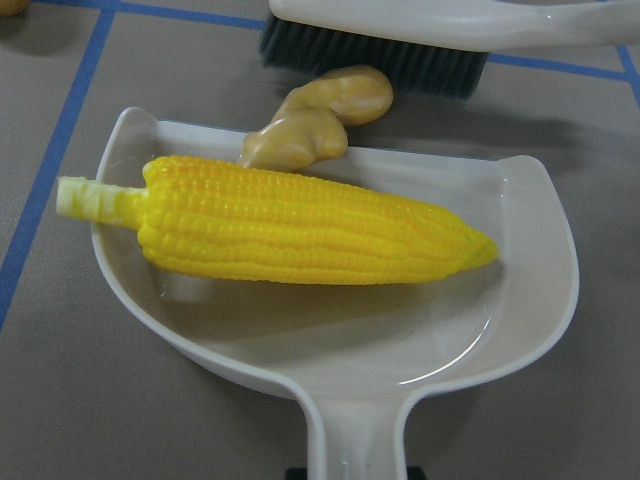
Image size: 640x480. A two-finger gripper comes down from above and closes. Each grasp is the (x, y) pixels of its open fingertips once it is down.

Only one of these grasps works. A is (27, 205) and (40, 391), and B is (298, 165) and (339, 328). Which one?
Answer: B

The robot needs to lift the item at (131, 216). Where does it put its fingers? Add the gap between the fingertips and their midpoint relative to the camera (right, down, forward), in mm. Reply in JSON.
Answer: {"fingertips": [[267, 161], [322, 328]], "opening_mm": 88, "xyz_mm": [-13, -2, 213]}

